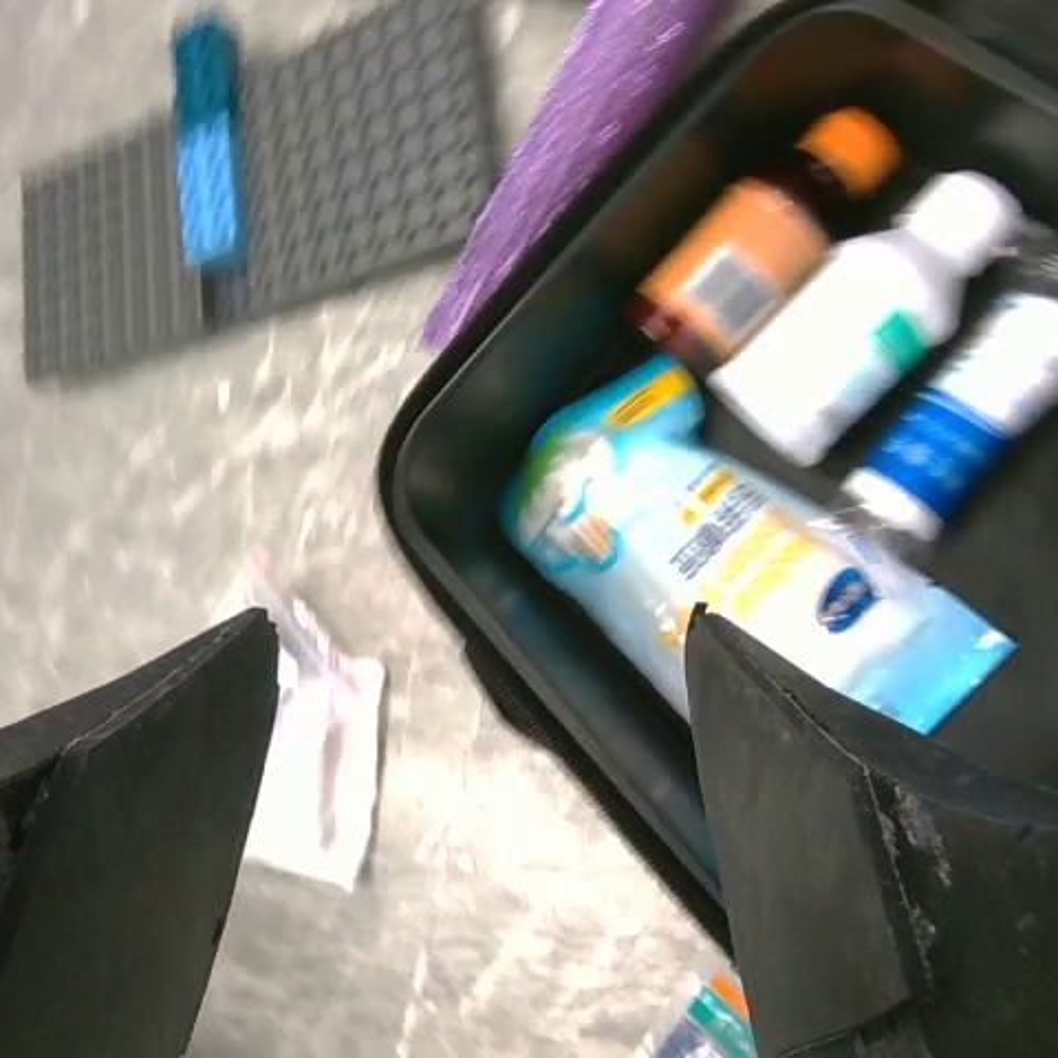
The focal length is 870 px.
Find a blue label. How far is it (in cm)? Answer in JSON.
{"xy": [968, 419], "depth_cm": 26.5}
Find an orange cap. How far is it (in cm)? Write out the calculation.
Pixel: (856, 148)
Edges: (822, 119), (887, 176)
Apparent size = sqrt((887 - 822)^2 + (176 - 119)^2) = 86 px
Real size: about 2.9 cm
Depth = focal length * real size / apparent size = 870 * 2.9 / 86 = 29.3 cm
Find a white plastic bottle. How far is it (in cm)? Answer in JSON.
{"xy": [851, 333], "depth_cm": 27.3}
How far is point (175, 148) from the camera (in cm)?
44.8
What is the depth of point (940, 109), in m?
0.265
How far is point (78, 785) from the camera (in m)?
0.081
